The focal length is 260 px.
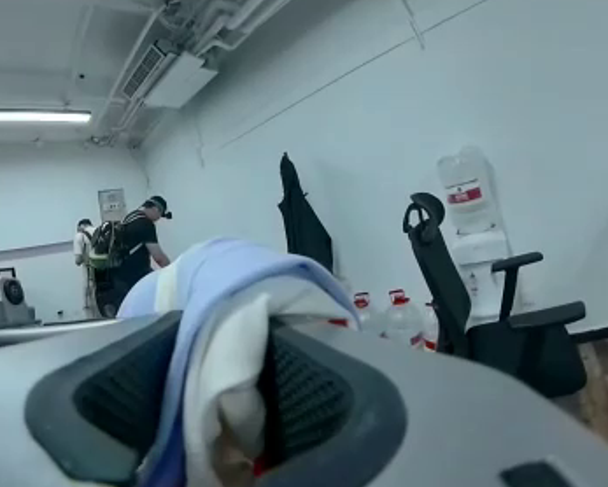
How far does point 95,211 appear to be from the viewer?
9.848ft

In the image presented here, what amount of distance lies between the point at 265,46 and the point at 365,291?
7.412ft

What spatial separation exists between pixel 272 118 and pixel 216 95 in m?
0.88

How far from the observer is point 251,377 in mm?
89

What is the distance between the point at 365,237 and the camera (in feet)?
6.50

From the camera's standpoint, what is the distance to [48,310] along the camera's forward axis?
2.44m

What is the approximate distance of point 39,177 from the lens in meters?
2.29

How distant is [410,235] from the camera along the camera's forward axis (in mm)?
991

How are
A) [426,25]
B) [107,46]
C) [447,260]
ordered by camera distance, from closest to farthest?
[447,260], [426,25], [107,46]

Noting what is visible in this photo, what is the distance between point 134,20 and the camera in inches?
59.50

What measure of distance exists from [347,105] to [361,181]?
0.55 m

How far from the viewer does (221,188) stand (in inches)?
107.23

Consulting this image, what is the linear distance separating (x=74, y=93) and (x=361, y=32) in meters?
3.11

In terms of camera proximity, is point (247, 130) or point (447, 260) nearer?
point (447, 260)

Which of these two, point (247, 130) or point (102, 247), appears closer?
point (102, 247)

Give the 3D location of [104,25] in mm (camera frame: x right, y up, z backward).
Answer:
(-1744, 1975, -1385)

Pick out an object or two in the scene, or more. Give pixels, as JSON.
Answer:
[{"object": "garment", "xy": [226, 326]}]

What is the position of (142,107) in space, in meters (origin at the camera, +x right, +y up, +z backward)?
(-2.111, 1.785, -2.732)
